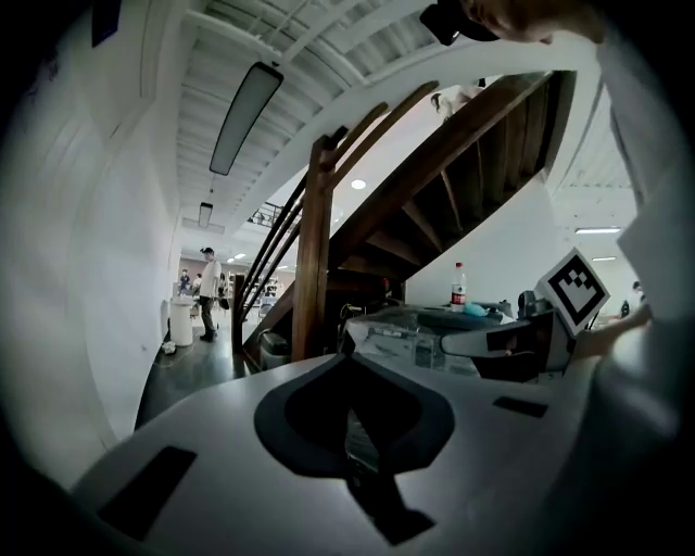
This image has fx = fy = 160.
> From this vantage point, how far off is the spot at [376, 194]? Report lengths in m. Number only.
0.851
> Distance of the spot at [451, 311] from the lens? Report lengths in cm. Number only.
66.0
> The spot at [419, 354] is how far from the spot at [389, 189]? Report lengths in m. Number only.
0.788
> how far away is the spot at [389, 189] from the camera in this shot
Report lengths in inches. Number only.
31.4
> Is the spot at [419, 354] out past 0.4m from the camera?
yes
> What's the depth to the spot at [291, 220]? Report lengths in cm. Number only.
130.1
